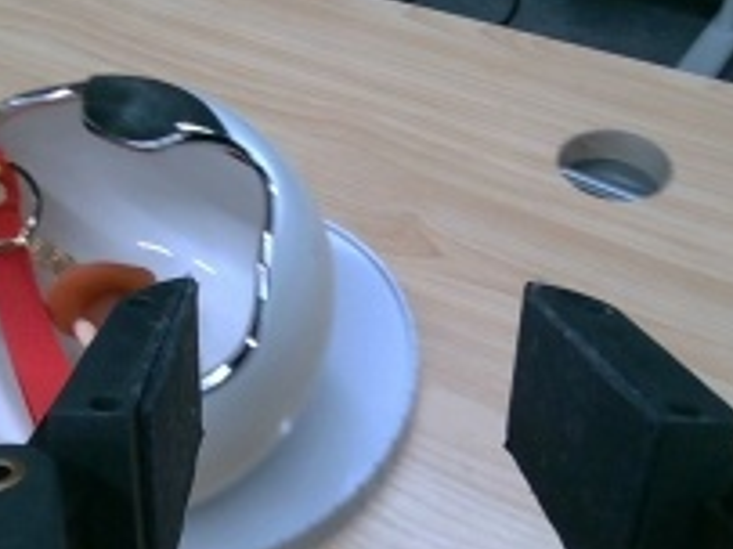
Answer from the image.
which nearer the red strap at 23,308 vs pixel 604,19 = The red strap at 23,308
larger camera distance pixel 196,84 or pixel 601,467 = Pixel 196,84
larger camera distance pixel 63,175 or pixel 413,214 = Pixel 413,214
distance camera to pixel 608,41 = 154.4 centimetres
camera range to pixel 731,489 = 7.7 centimetres
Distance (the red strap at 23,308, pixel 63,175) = 4.7 centimetres
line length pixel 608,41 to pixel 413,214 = 133.3 centimetres
